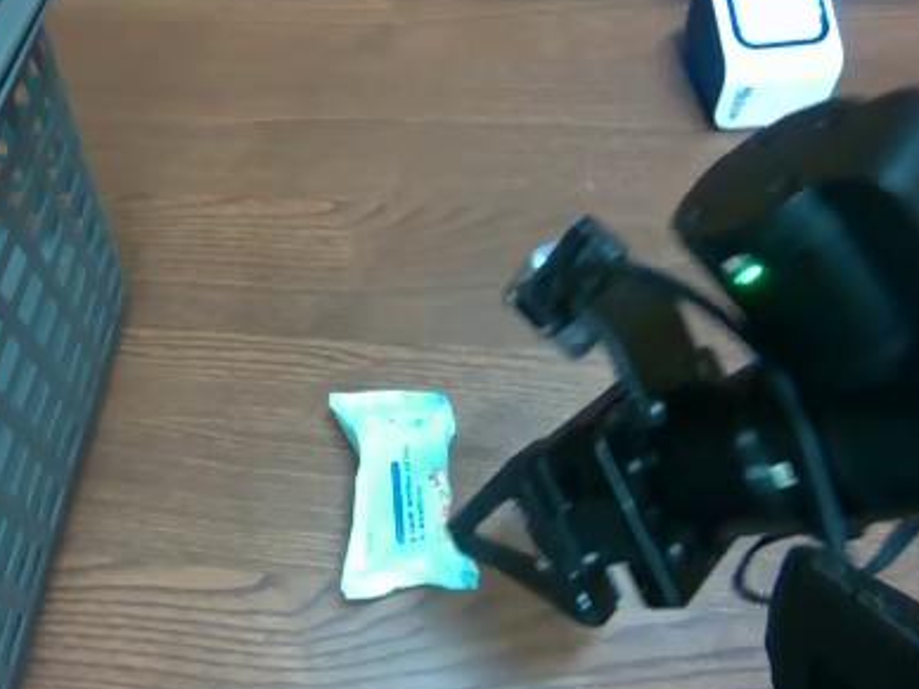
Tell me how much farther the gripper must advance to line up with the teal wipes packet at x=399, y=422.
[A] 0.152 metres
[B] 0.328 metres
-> [B]
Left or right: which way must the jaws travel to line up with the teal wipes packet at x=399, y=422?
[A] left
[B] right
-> [B]
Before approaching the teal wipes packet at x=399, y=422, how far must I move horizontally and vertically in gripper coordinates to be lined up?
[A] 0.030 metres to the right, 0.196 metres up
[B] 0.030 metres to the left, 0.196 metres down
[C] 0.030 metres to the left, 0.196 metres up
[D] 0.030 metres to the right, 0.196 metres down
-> [D]
